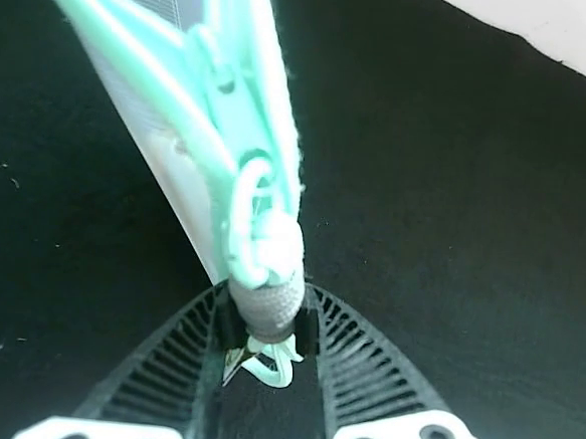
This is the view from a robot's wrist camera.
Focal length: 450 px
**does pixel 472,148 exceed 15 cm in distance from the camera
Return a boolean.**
True

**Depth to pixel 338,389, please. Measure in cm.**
9.1

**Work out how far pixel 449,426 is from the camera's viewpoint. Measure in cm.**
7.7

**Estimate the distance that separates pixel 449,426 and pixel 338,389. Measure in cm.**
2.2

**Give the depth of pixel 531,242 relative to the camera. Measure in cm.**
33.5

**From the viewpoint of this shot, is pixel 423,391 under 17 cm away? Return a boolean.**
True

